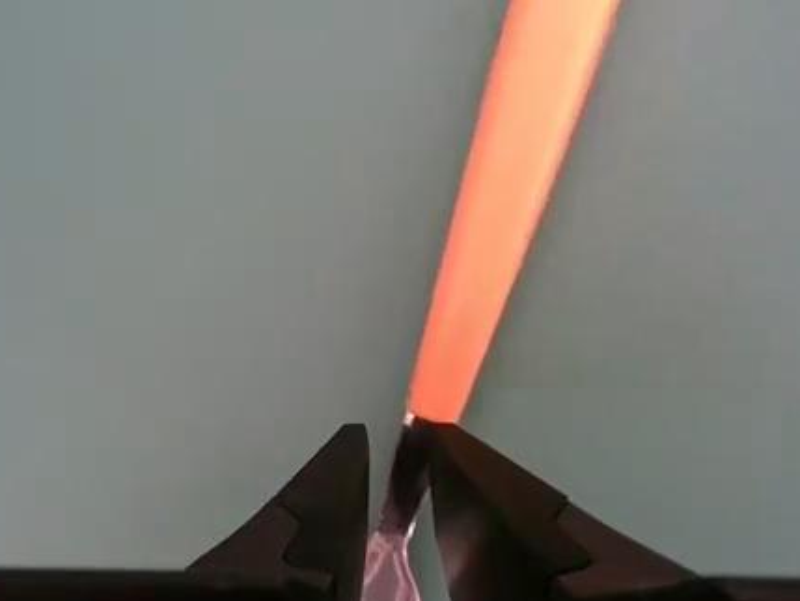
### Does reaching the orange handle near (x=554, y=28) mean moving the hand left or right? Reply in plain English.
Right, no doubt.

### Report the orange handle's offset above or below the gripper's aim line in the tool frame. (in centimetres) Reply in plain English.
Jog 7.2 centimeters up.

### What advance is still needed to bring the fingertips level with the orange handle? (in centimetres) Reply in plain English.
Estimated 2.7 centimeters.

